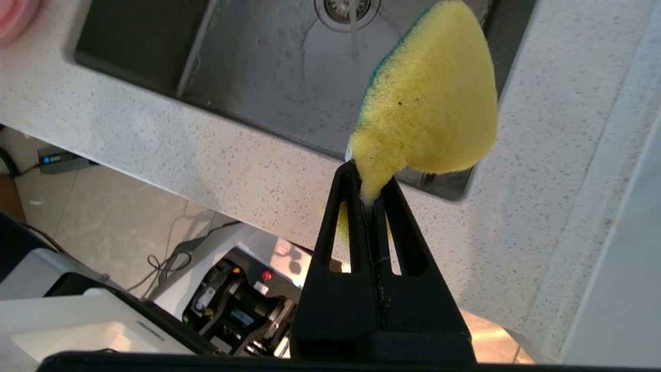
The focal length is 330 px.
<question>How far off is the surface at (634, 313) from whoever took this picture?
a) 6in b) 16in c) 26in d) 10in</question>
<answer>d</answer>
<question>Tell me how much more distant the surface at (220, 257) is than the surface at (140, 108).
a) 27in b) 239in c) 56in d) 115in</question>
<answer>a</answer>
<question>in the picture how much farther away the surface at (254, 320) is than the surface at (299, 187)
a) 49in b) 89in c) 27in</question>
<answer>c</answer>
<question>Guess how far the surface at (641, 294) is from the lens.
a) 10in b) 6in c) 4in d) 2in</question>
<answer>a</answer>
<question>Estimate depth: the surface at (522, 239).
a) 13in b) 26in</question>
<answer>a</answer>
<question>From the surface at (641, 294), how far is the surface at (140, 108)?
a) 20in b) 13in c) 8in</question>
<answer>a</answer>
